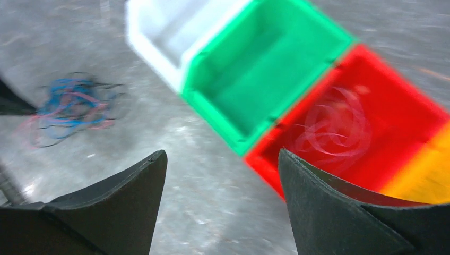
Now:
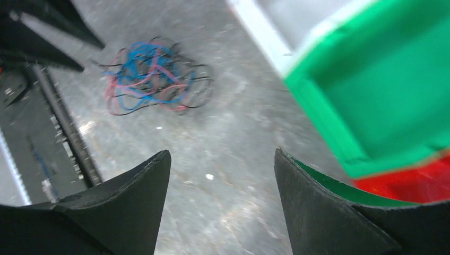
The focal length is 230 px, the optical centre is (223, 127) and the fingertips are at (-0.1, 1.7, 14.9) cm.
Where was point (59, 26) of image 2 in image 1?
out of view
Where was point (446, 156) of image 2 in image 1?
[279, 124]
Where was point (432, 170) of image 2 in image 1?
[273, 134]
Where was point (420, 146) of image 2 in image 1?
[263, 121]
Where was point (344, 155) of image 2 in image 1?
[233, 141]
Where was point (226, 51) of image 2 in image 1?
[138, 81]
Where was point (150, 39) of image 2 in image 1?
[69, 74]
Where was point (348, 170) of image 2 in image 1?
[237, 151]
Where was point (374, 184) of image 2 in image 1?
[253, 157]
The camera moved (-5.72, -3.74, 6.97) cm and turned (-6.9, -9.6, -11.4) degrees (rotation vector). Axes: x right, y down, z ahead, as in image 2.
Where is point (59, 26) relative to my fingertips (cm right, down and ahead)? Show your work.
Same point in image 1: out of view, so can't triangulate
Estimated depth ≈ 21.3 cm
Right of the camera ≈ -15.4 cm
Down from the camera ≈ -9.5 cm
Offset = (right, down, depth) - fingertips = (-15.4, -9.5, 21.3) - (-0.1, 1.7, 14.9) = (-15.3, -11.2, 6.4) cm
If I closed now, would that point be between the fingertips? no
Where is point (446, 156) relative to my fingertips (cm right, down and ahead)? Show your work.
Same point in image 1: (279, 124)
Lens distortion: small
Corrected for the turn = (279, 124) rotated by (6.9, 9.6, 11.4) degrees = (325, 111)
Disparity in x = 325 - 446 = -121 px
Pixels from centre = 325 - 223 = 102 px
Depth = (focal length · move right - pixels from centre · move ahead) / disparity = (230 · (-5.72) - 102 · 6.97) / (-121) = (-1315.6 - 710.94) / (-121) = -2026.54 / (-121) = 16.7 cm
Right of the camera = (x - centre x) · depth / focal length = (446 - 223) · 16.7 / 230 = 16.2 cm
Down from the camera = (y - centre y) · depth / focal length = (156 - 127) · 16.7 / 230 = 2.1 cm
Offset = (right, down, depth) - fingertips = (16.2, 2.1, 16.7) - (-0.1, 1.7, 14.9) = (16.3, 0.4, 1.8) cm
If I closed now, would that point be between the fingertips? no
